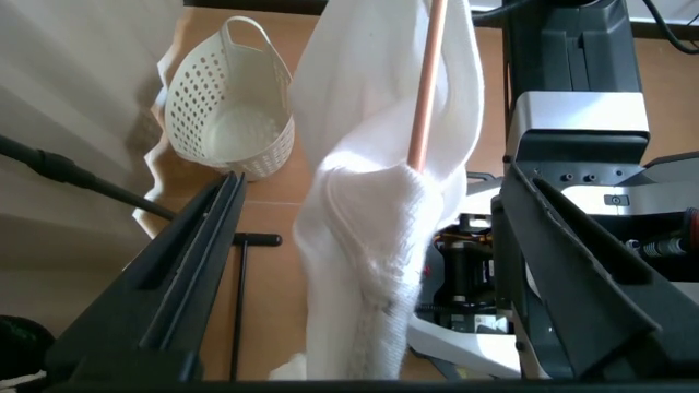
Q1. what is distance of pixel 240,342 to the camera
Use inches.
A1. It's about 45.6 in away.

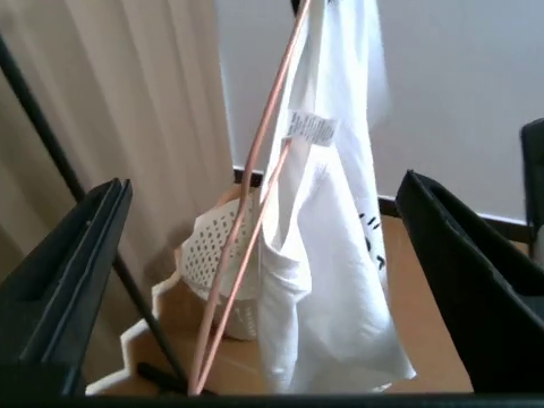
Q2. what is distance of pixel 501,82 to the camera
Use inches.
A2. It's about 43.6 in away.

